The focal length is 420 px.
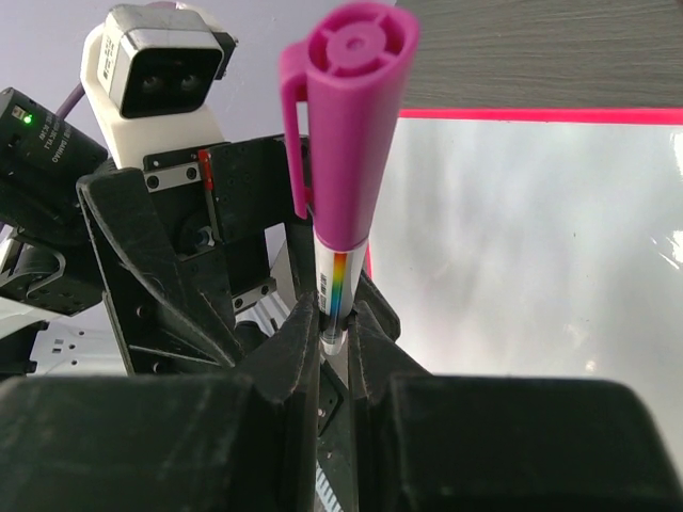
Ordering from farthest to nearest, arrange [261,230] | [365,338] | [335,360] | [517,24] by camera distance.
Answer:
[335,360], [517,24], [261,230], [365,338]

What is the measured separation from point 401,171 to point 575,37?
283 mm

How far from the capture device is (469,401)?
0.108ft

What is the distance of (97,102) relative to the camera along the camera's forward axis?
181 millimetres

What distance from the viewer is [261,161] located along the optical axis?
222mm

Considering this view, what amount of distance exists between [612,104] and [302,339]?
1.296 feet

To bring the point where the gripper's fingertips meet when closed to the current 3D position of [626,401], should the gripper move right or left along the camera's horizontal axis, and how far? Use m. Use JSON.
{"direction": "right", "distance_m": 0.026}

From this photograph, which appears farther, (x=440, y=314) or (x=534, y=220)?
(x=440, y=314)

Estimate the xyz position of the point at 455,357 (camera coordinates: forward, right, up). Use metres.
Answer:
(0.310, 0.083, -0.076)

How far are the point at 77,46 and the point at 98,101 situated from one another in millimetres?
544

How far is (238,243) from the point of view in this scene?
0.228m

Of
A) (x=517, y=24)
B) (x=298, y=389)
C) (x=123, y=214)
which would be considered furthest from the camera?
(x=517, y=24)

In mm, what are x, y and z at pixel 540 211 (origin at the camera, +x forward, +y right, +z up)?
(210, 100, 22)

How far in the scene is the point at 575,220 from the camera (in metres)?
0.196

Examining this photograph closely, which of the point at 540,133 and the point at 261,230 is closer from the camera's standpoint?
the point at 540,133

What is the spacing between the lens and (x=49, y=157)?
22.3 centimetres

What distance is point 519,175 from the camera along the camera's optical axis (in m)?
0.213

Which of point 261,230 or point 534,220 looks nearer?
point 534,220

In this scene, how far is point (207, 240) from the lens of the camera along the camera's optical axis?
0.715 feet

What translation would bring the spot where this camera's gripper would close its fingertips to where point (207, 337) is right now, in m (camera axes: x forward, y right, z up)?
(0.019, -0.052, -0.015)

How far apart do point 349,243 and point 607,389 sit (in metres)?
0.057

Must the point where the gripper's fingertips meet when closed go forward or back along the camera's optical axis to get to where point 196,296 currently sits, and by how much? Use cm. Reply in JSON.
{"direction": "forward", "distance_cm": 2.1}

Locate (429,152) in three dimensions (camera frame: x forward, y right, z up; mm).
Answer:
(258, 53, 64)

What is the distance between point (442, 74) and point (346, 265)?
0.544 metres

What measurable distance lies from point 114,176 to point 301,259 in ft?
0.353

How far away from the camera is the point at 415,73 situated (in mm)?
610

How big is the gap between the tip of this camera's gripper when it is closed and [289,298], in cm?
57.1
